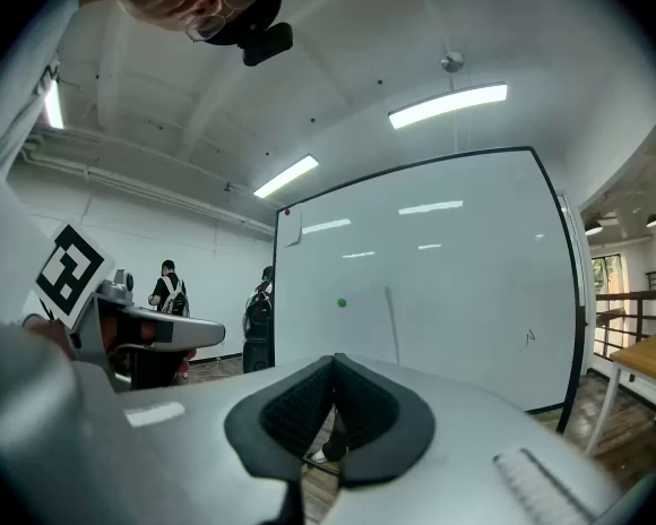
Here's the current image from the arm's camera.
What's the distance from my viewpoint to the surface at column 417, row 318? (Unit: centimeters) Approximately 47.7 centimeters.
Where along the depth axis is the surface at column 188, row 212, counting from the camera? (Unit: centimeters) 268.8 centimeters or so.
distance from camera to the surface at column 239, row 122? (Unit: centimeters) 205.4 centimeters from the camera.
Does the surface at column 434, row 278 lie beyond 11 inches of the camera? yes
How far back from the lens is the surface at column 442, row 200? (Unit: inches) Close to 19.5 inches.
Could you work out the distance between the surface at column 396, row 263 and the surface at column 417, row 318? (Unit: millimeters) 192 millimeters
